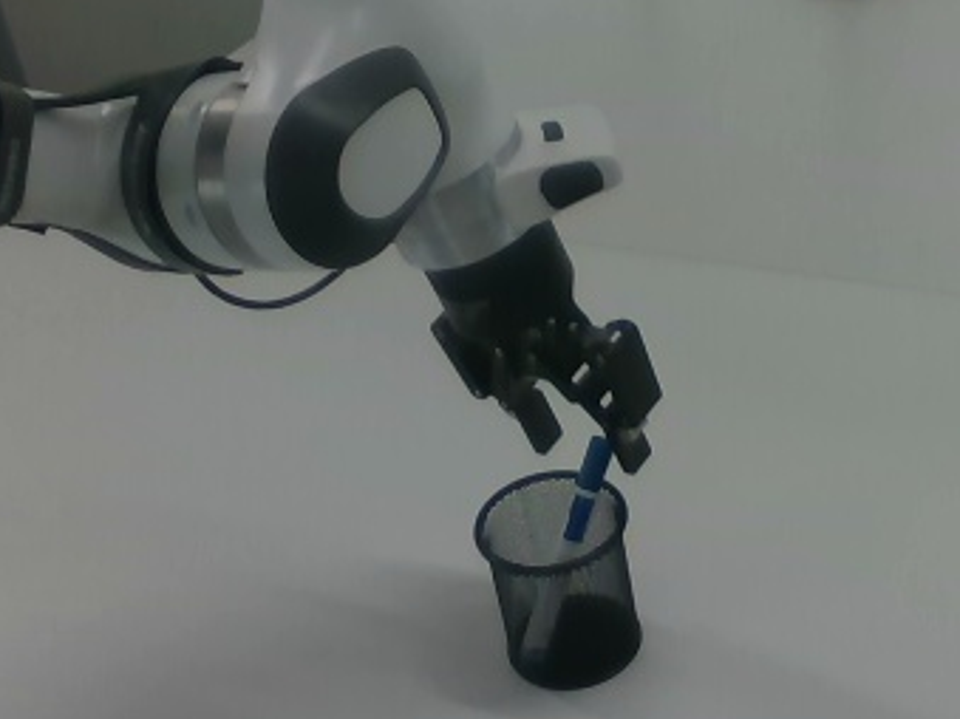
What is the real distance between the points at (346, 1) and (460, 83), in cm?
7.6
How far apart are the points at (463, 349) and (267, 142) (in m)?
0.27
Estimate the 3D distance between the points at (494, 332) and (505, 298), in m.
0.02
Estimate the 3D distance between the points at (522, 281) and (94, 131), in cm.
23.0
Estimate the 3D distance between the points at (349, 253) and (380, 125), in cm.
6.1
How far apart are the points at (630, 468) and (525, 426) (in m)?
0.08
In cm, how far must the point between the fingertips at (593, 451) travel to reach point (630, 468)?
4.1
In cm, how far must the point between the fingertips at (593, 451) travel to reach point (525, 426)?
4.3
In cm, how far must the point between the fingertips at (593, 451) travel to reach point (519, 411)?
5.0
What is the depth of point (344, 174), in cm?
77.4
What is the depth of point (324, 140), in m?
0.77
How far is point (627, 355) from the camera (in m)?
0.93
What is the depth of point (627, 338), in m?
0.93
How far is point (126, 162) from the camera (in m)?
0.82
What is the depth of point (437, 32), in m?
0.83
